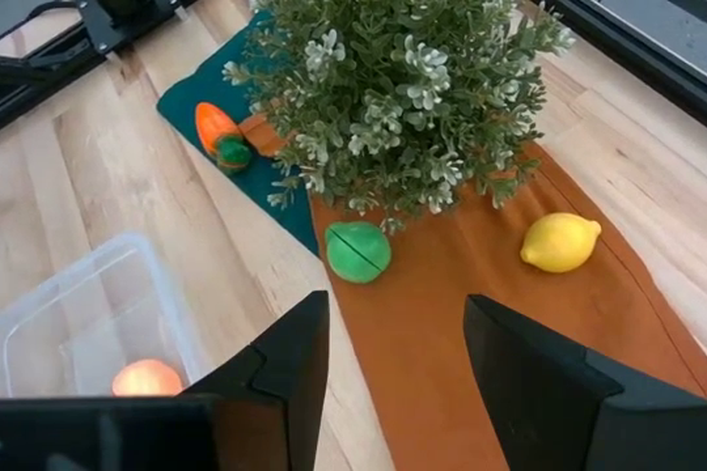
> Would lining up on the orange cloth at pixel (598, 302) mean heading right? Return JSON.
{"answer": true}
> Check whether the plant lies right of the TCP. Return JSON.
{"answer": true}
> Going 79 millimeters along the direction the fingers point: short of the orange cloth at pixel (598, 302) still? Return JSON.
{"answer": true}
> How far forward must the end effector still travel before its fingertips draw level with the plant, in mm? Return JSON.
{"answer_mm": 126}
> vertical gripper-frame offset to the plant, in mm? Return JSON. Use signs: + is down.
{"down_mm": -53}
